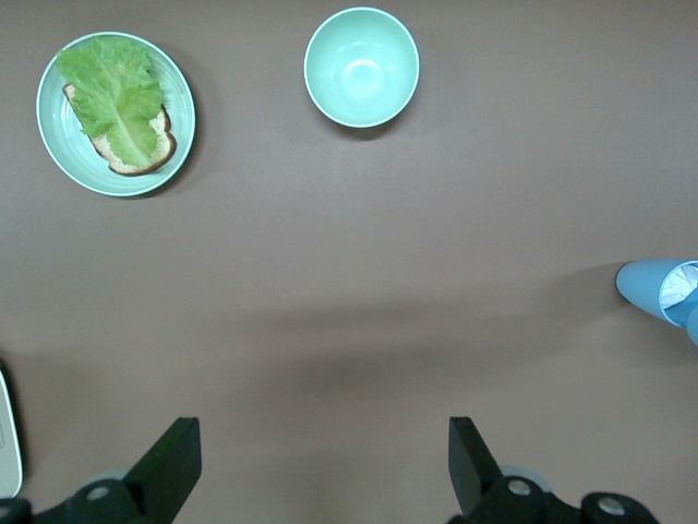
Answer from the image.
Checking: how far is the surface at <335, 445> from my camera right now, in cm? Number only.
61.6
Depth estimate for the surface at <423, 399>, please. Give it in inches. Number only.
23.8
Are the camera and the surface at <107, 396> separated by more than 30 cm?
yes
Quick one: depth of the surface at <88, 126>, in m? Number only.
0.526
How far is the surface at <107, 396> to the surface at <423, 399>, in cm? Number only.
45.9
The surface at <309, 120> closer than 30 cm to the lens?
no
